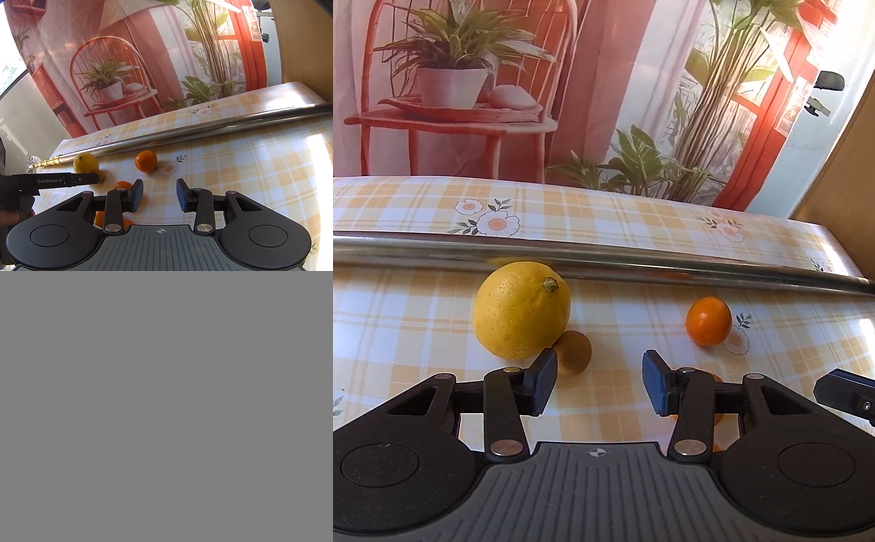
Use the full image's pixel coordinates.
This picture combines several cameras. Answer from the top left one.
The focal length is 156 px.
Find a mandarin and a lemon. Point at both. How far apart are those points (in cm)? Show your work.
Mandarin: at (146, 161), depth ≈ 25.4 cm
Lemon: at (85, 163), depth ≈ 28.0 cm
Offset across the image ≈ 12.2 cm
Depth offset = 28.0 − 25.4 = 2.6 cm
Straight-line distance = √(offset across the image² + depth offset²) = √(12.2² + 2.6²) = 12.5 cm
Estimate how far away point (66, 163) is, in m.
0.41
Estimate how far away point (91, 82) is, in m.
0.69
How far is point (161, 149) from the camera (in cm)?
29.7
